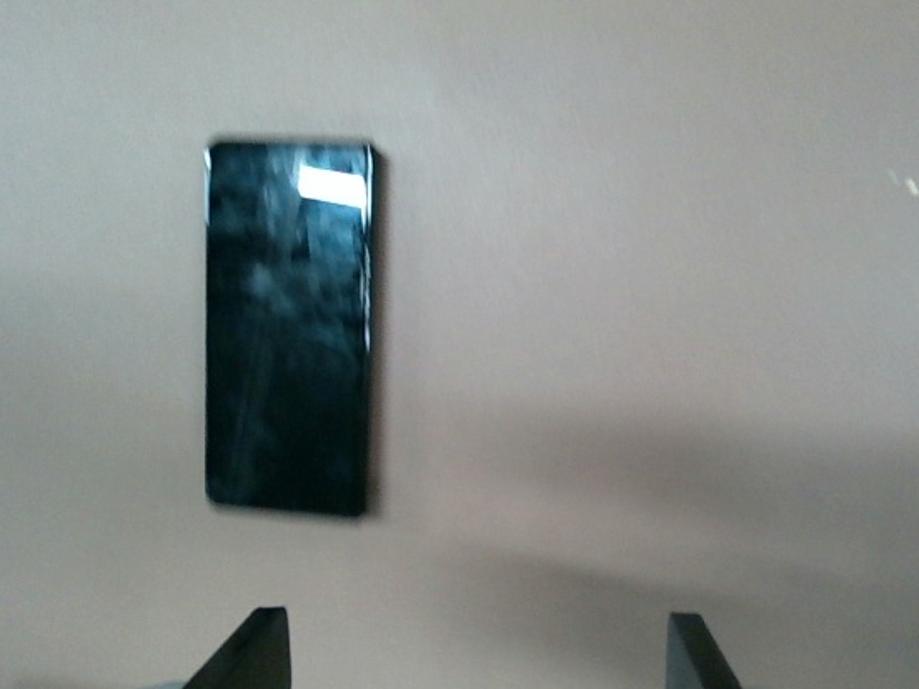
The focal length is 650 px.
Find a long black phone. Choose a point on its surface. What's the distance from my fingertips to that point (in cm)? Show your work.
Where the fingertips would meet: pixel (484, 628), depth ≈ 16.4 cm
Long black phone: pixel (287, 215), depth ≈ 26.7 cm
Forward = object depth - fingertip depth = 26.7 - 16.4 = 10.3 cm
Right of the fingertips ≈ -8.9 cm
Down from the fingertips ≈ -13.4 cm
Distance = √(forward² + right² + down²) = √(10.3² + (-8.9)² + (-13.4)²) = 19.1 cm
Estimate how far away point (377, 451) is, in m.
0.285
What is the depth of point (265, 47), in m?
0.265
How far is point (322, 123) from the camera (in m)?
0.267
